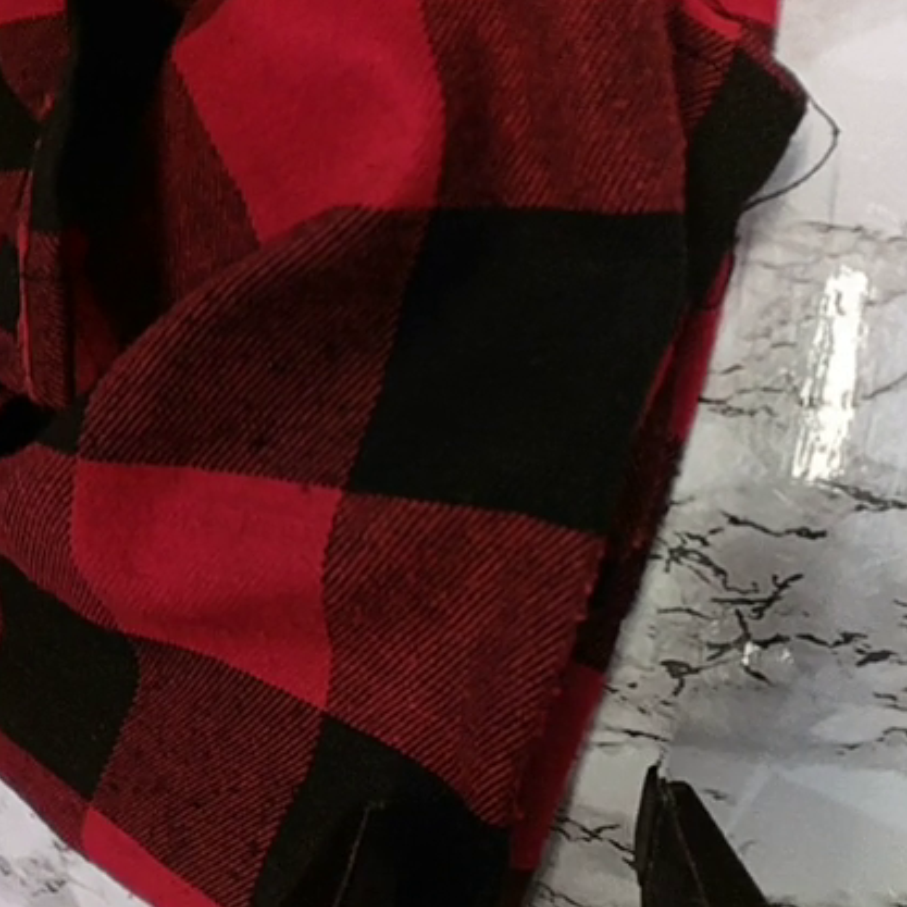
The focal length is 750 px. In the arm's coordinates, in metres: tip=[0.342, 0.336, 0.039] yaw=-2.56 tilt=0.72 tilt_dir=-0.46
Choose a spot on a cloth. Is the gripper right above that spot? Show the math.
Cloth: pixel (272, 377)
Going straight down, the gripper lands at: (520, 819)
Error right in the picture ≈ -0.024 m
Error up in the picture ≈ 0.062 m
Picture right, in the arm's axes = (cos(yaw), sin(yaw)) = (cos(-2.56), sin(-2.56)) = (-0.836, -0.549)
Picture up, in the arm's axes = (-sin(yaw), cos(yaw)) = (0.549, -0.836)
Move = error right · picture right + error up · picture up = -0.024 · (-0.836, -0.549) + 0.062 · (0.549, -0.836) = (0.054, -0.039) m
New position = tip + move = (0.342, 0.336) + (0.054, -0.039) = (0.396, 0.297) m
Length of the move = √(0.054² + (-0.039)²) = 0.067 m
Lined up (within 0.02 m)? 0.067 ≥ 0.02, so no
